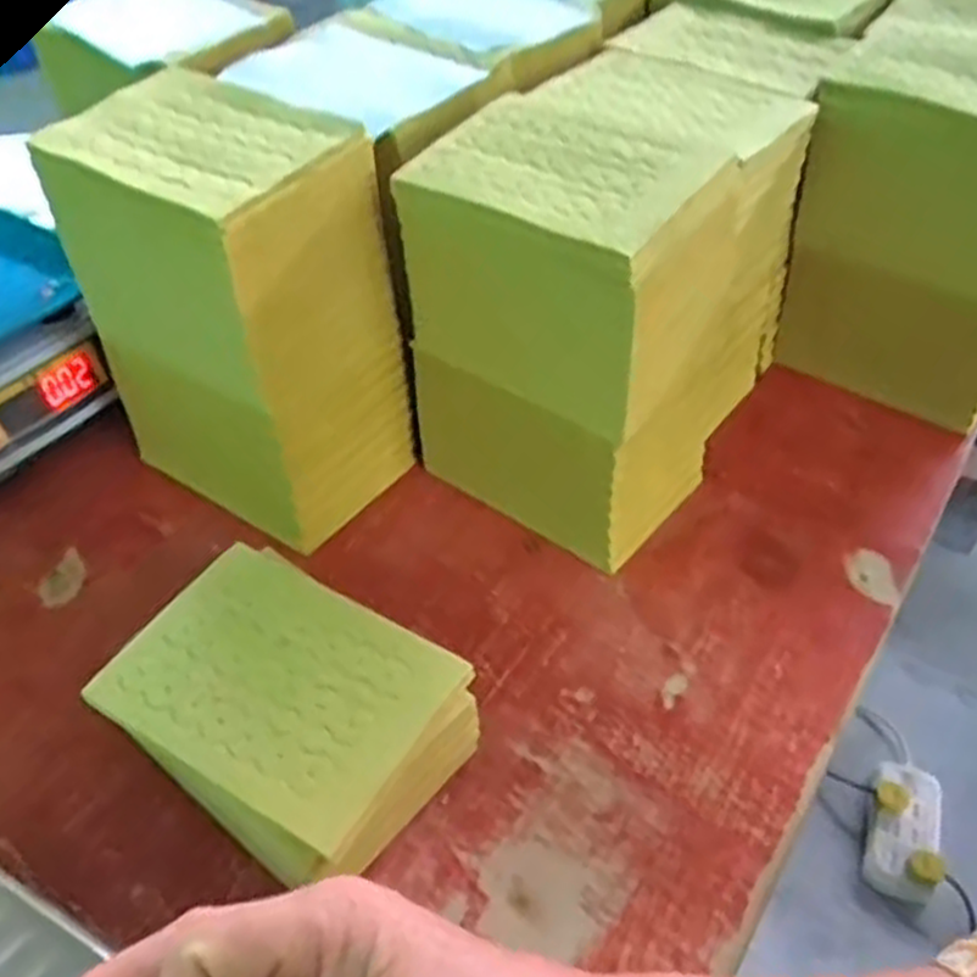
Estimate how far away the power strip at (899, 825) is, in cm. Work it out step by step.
Endpoints: (916, 766), (896, 900)
Real size ≈ 20.1 cm
Size in the image = √((916 - 896)² + (900 - 766)²) = 135 px
Focal length ≈ 930 px
Distance = focal length · real size / size in the image = 930 · 20.1 / 135 = 138.5 cm
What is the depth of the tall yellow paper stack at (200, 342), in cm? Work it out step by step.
Endpoints: (160, 71), (332, 536)
Real size ≈ 31.5 cm
Size in the image = √((332 - 160)² + (536 - 71)²) = 496 px
Distance = focal length · real size / size in the image = 930 · 31.5 / 496 = 59.1 cm
